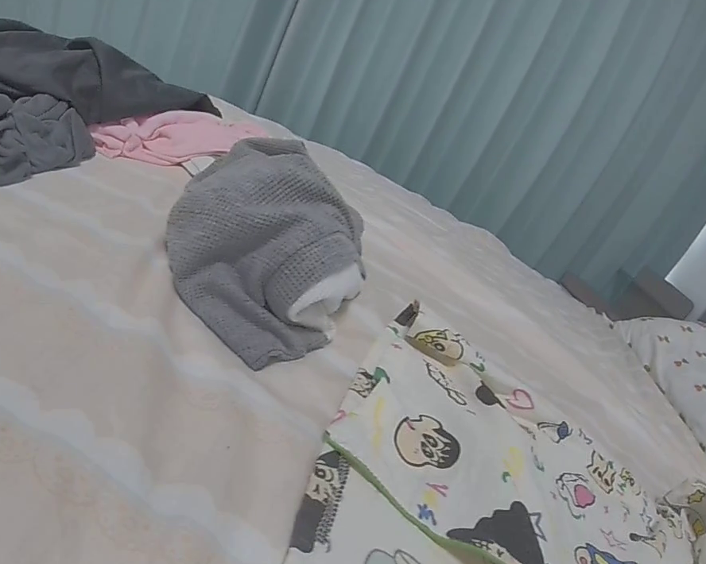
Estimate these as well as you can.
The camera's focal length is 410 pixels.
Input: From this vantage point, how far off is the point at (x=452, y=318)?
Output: about 0.461 m
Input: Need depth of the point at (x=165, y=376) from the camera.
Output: about 0.177 m
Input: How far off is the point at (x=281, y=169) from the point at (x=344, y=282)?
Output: about 0.083 m
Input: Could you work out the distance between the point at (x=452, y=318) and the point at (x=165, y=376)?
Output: about 0.345 m
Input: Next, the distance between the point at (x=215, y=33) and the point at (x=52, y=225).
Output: about 1.392 m
